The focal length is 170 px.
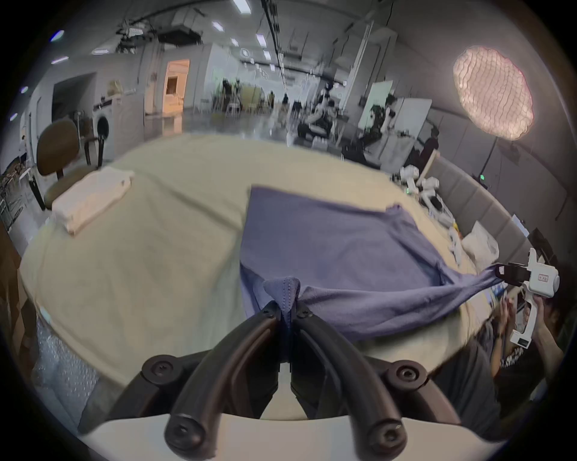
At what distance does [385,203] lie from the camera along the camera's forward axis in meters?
0.651

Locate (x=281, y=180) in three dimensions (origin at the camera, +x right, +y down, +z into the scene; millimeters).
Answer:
(-24, -167, 546)

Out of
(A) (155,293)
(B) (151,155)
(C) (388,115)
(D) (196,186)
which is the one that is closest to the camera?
(A) (155,293)

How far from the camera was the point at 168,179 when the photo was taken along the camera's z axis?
1.322 ft

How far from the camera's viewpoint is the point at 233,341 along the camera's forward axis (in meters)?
0.064

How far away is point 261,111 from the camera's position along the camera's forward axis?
5.592m

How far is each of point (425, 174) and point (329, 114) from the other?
10.839ft

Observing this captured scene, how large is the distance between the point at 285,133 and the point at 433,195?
153.02 inches

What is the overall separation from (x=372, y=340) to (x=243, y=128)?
4194mm

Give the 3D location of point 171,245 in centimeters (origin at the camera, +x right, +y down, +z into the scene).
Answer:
(-20.9, 2.6, 25.7)

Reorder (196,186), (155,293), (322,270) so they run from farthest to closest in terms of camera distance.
(196,186) > (322,270) > (155,293)

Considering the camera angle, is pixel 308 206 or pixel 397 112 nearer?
pixel 308 206

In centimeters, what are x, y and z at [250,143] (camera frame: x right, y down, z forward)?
(-21.0, -47.8, 82.9)

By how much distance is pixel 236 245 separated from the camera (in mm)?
300

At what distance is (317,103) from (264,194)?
13.581 ft

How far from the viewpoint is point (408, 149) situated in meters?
2.221

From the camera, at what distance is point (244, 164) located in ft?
1.916

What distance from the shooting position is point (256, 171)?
553 millimetres

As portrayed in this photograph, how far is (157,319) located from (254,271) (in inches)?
6.58

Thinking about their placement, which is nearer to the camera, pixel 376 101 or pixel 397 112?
pixel 397 112

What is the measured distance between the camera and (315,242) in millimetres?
345

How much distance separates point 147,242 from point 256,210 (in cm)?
24.6
